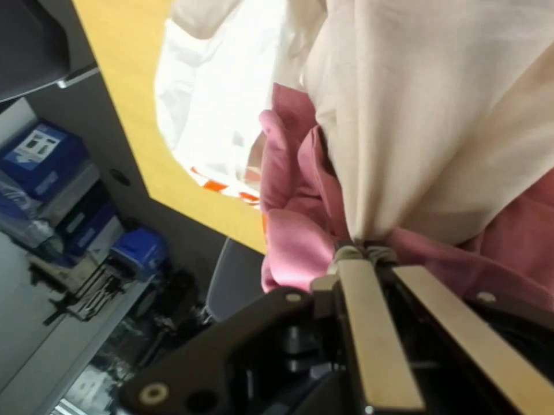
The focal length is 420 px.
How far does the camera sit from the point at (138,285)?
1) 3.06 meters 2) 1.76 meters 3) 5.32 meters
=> 3)
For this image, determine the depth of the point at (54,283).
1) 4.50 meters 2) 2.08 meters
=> 1)
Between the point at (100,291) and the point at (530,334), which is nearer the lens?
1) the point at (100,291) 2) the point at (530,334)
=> 2)
